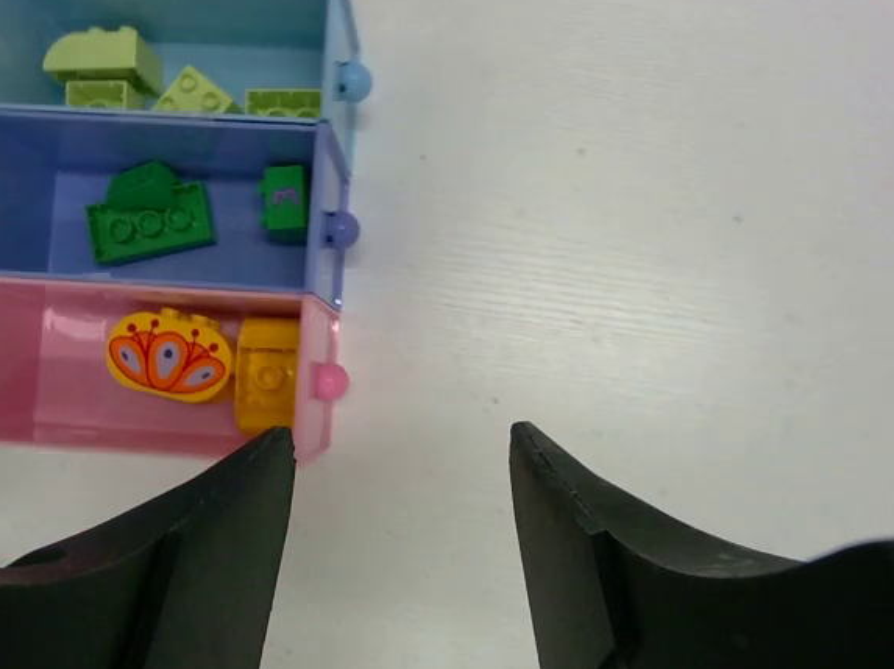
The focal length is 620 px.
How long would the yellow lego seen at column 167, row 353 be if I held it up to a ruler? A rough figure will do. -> Around 6 cm long.
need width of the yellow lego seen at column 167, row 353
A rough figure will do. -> I'd put it at 4 cm.
